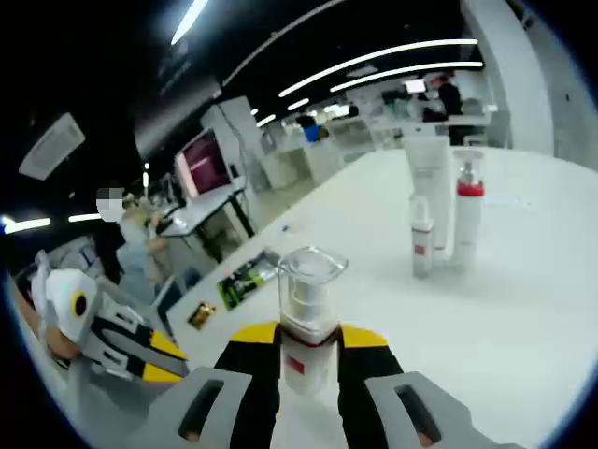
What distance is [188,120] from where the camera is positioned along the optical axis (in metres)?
0.469

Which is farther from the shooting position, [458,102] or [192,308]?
[458,102]

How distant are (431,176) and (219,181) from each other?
0.645 meters

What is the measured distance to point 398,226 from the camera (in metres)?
0.372

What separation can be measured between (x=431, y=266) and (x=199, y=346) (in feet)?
1.284

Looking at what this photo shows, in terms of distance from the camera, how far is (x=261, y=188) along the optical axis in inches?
158.36

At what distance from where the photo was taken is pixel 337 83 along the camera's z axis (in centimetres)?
369.1

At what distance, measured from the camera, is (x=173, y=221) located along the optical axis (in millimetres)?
633

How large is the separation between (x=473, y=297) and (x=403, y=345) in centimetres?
11.4

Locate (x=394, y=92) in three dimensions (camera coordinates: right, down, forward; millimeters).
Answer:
(1890, -3206, 3357)

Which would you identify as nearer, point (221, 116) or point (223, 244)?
point (223, 244)

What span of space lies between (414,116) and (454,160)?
2.954 meters

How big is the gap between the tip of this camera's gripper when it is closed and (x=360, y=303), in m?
0.147

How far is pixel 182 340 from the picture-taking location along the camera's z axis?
28.2 centimetres

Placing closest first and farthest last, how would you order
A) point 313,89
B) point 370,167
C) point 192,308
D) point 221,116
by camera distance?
point 192,308 < point 370,167 < point 221,116 < point 313,89

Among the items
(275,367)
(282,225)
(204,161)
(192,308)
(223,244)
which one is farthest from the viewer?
(223,244)

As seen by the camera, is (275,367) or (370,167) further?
(370,167)

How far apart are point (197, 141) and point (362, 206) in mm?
608

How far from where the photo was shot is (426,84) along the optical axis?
2686mm

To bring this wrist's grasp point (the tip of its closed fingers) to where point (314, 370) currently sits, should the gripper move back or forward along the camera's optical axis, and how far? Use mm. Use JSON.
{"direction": "back", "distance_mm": 28}

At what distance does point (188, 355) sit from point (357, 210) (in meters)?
0.494

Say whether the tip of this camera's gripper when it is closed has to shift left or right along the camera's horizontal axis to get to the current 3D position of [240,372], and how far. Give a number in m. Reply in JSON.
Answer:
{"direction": "left", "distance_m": 0.037}

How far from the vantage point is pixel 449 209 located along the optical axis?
0.204 m

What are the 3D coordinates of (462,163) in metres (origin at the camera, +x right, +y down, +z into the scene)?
(0.173, -0.080, 0.167)

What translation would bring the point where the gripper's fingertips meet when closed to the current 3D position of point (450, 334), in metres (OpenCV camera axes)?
(0.148, 0.060, 0.035)

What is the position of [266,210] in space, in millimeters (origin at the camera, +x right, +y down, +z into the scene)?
(-684, -361, 2978)

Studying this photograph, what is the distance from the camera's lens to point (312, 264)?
87 millimetres
